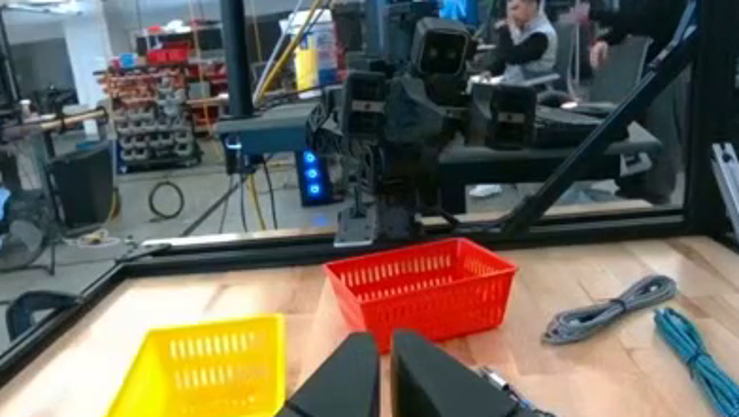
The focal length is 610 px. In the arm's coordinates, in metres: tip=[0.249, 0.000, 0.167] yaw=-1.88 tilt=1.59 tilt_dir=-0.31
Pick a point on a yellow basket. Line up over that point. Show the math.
Yellow basket: pixel (202, 389)
Spot straight below the gripper: below the image
Offset right in the image ≈ -0.135 m
Offset up in the image ≈ 0.330 m
Image right, in the arm's axes = (cos(yaw), sin(yaw)) = (cos(-1.88), sin(-1.88)) = (-0.304, -0.953)
Image up, in the arm's axes = (-sin(yaw), cos(yaw)) = (0.953, -0.304)
Move = offset right · image right + offset up · image up = -0.135 · (-0.304, -0.953) + 0.330 · (0.953, -0.304) = (0.356, 0.028) m
Target = tip + move = (0.249, 0.000) + (0.356, 0.028) = (0.605, 0.028) m
Distance to move = √(0.356² + 0.028²) = 0.357 m
Lined up already (within 0.02 m)? 0.357 ≥ 0.02, so no
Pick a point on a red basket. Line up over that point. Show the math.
Red basket: pixel (438, 297)
Spot straight below the gripper: below the image
Offset right in the image ≈ 0.068 m
Offset up in the image ≈ 0.402 m
Image right, in the arm's axes = (cos(yaw), sin(yaw)) = (cos(-1.88), sin(-1.88)) = (-0.304, -0.953)
Image up, in the arm's axes = (-sin(yaw), cos(yaw)) = (0.953, -0.304)
Move = offset right · image right + offset up · image up = 0.068 · (-0.304, -0.953) + 0.402 · (0.953, -0.304) = (0.362, -0.187) m
Target = tip + move = (0.249, 0.000) + (0.362, -0.187) = (0.611, -0.187) m
Distance to move = √(0.362² + (-0.187)²) = 0.407 m
Lined up already (within 0.02 m)? 0.407 ≥ 0.02, so no
